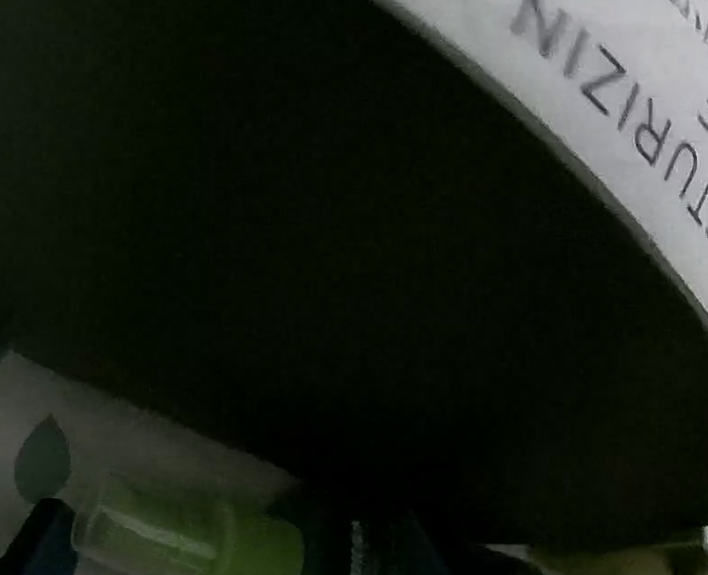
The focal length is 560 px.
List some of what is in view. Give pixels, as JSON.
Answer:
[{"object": "tissue box", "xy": [560, 45]}]

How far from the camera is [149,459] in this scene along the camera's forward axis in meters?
0.108

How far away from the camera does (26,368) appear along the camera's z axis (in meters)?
0.097

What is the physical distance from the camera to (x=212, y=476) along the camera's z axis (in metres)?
0.116

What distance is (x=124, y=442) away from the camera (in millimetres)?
106

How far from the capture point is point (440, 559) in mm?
89

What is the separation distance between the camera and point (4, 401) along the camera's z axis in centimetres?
9.2

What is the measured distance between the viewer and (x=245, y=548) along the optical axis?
99mm

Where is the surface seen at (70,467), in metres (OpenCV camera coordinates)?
(-0.056, 0.036, 0.097)

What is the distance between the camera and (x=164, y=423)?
113 mm
